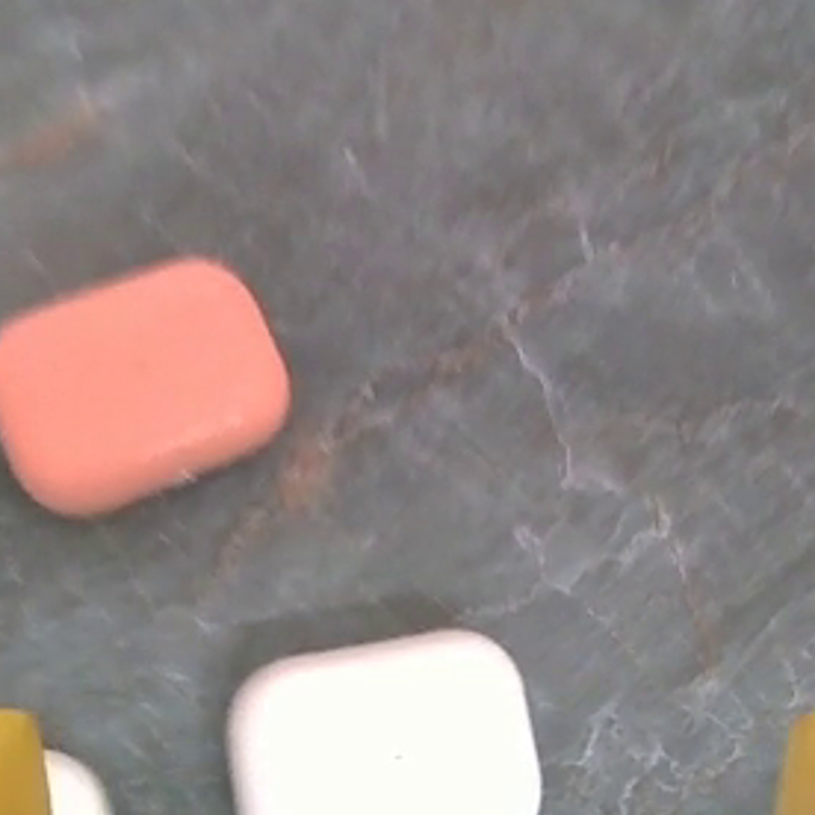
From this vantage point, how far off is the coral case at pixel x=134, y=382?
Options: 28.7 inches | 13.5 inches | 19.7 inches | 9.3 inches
9.3 inches
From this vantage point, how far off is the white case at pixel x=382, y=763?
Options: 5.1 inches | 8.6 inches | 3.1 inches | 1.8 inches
8.6 inches
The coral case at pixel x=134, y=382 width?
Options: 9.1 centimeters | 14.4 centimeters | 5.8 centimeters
5.8 centimeters
